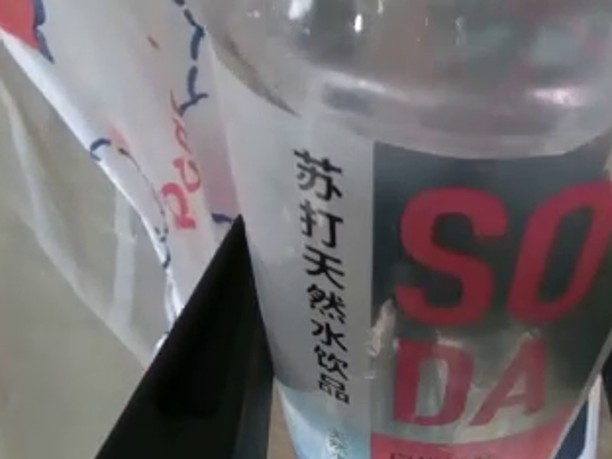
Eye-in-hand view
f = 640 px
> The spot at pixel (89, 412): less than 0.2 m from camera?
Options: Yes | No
No
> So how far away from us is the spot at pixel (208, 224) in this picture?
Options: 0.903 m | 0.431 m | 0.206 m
0.206 m
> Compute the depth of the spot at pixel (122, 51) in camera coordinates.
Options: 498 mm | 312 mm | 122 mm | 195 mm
195 mm
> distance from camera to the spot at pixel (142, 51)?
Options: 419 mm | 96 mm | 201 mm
201 mm
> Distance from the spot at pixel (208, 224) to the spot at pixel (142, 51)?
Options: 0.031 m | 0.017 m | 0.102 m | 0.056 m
0.056 m
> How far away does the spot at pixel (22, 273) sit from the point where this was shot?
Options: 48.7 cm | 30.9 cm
30.9 cm
